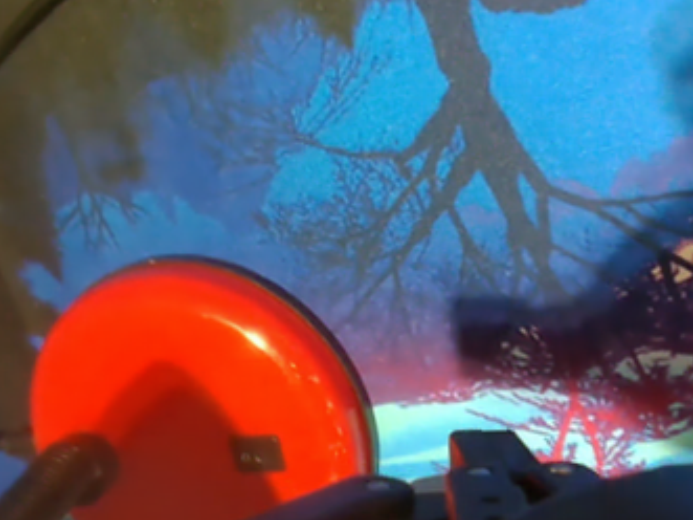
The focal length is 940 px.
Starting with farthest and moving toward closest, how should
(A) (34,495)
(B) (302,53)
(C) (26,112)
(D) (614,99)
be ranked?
(C) (26,112) > (A) (34,495) > (B) (302,53) > (D) (614,99)

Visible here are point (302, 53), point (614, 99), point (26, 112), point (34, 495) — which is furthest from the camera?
point (26, 112)

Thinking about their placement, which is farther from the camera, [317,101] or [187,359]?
[187,359]

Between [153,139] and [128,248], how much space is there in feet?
0.153

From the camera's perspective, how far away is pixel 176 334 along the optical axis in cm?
34.0

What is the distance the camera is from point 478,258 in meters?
0.318

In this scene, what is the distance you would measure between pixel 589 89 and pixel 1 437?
0.293 meters

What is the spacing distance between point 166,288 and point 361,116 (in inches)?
3.74

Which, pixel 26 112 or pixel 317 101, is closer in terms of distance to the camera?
pixel 317 101

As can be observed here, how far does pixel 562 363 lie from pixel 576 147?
74mm

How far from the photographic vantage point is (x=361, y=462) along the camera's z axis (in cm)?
34.3

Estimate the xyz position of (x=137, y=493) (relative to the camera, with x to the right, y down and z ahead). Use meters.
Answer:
(-0.082, 0.091, 0.370)

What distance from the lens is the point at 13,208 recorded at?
0.375 m

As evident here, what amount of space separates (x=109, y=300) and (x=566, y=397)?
0.167 meters

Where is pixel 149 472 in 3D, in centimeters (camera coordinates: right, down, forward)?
(-7.6, 8.1, 36.5)

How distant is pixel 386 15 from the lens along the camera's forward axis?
0.300m

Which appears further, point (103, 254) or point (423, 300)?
point (103, 254)

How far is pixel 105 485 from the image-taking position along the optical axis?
367 mm

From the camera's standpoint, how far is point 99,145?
1.156ft

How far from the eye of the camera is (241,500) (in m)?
0.355

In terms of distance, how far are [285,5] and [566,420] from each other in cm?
16.9

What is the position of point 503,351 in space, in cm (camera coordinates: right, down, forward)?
(5.4, 3.1, 32.7)

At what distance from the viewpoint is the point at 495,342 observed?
32.7 centimetres
